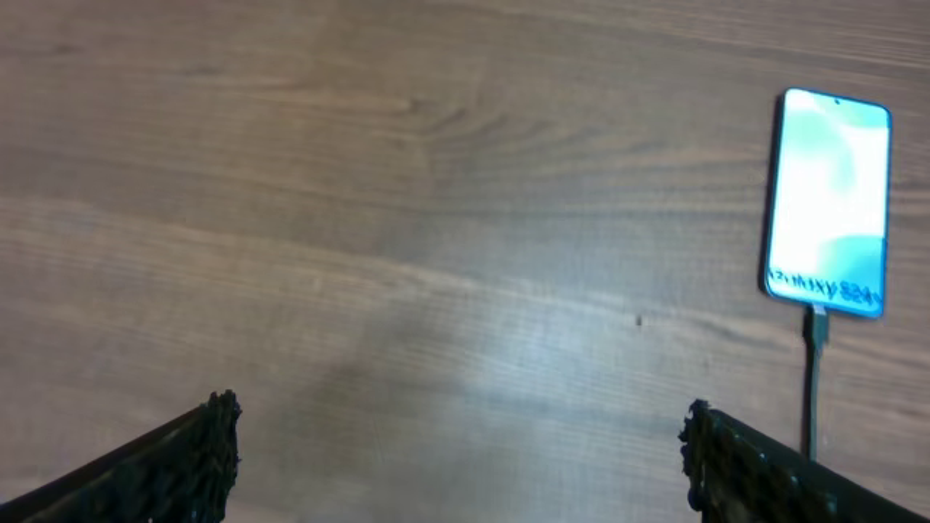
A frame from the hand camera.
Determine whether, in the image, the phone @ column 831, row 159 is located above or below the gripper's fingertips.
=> Above.
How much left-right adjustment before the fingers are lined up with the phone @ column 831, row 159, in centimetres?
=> Right by 25.3 cm.
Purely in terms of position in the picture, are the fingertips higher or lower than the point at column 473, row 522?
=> Higher.
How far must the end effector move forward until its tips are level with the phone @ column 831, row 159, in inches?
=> 9.9 in.
